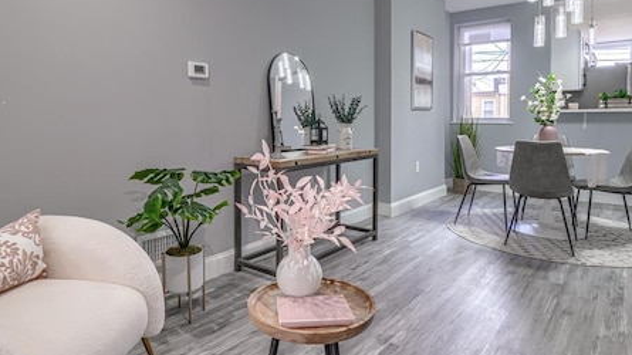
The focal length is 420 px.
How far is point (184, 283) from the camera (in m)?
2.139
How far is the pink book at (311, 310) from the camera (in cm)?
119.5
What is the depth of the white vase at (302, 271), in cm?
129.7
